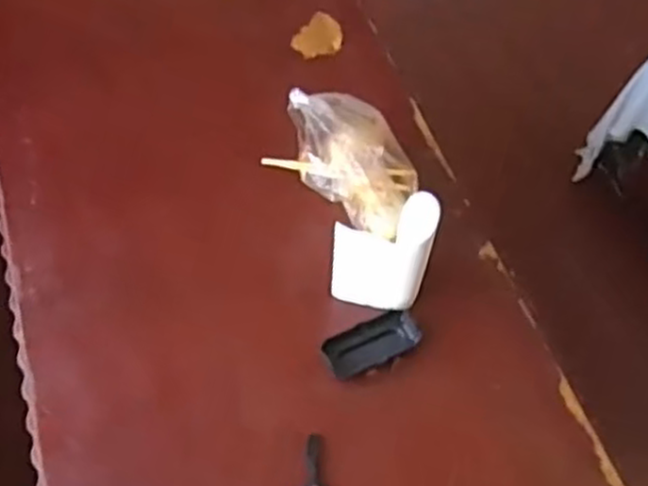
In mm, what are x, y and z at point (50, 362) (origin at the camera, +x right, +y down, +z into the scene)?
(-318, 139, 847)

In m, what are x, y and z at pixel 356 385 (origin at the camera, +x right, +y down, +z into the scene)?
(0.036, 0.160, 0.832)

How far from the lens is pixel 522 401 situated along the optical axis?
0.816 meters

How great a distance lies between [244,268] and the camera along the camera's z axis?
0.892 metres

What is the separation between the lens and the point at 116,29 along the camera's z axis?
1.156m

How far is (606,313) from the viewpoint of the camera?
1.775 metres

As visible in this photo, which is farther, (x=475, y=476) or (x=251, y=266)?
(x=251, y=266)

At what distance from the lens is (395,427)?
0.810 m

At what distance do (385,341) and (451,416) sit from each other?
110mm

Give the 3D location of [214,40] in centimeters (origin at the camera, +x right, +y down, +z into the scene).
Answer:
(-16.5, -30.5, 112.6)

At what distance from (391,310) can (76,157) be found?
472 millimetres

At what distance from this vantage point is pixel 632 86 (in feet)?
5.457

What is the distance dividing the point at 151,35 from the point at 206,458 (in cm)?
66.9

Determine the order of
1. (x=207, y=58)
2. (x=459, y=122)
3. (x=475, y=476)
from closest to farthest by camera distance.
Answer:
(x=475, y=476), (x=207, y=58), (x=459, y=122)

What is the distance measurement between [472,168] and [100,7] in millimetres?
1072

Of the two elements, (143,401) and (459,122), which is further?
(459,122)

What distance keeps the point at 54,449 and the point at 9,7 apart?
742 mm

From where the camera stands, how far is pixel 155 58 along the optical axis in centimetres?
110.9

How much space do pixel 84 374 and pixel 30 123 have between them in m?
0.390

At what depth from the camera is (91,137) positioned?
39.75 inches

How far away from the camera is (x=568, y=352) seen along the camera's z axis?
181.6 cm

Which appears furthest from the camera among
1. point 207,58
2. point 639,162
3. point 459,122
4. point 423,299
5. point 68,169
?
point 459,122

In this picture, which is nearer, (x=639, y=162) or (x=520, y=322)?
(x=520, y=322)
